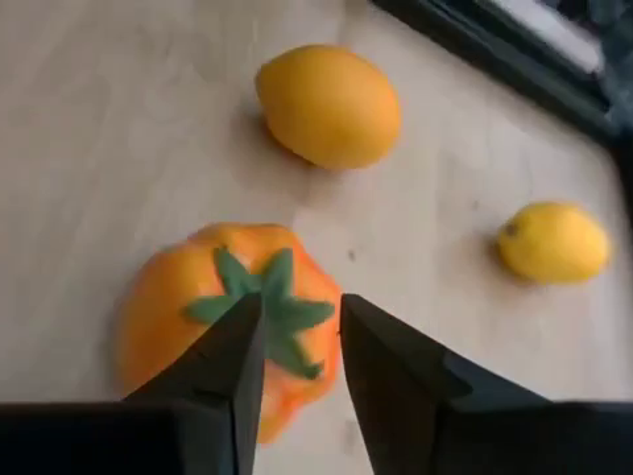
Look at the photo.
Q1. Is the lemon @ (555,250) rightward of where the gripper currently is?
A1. yep

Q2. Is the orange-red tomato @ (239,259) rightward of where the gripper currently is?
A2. nope

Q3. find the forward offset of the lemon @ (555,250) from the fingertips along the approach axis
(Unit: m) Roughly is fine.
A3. 0.14 m

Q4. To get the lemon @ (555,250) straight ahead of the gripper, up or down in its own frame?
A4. down

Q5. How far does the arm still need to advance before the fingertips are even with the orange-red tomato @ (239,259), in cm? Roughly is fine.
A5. 3 cm

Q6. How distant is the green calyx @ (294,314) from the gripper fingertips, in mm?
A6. 17 mm

